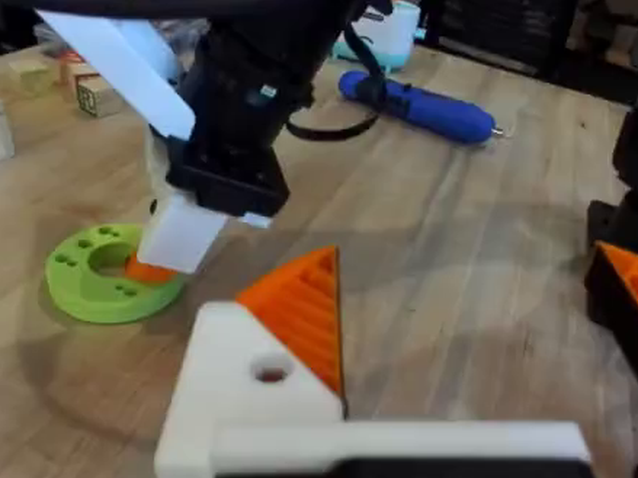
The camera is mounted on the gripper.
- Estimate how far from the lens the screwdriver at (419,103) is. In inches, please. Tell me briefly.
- The depth is 25.3 in.
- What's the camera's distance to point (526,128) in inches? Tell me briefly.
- I'd estimate 28.2 in.
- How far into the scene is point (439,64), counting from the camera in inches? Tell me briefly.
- Estimated at 34.5 in.
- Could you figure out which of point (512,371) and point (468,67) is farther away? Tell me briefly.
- point (468,67)
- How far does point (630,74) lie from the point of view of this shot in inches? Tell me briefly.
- Maybe 65.2 in.
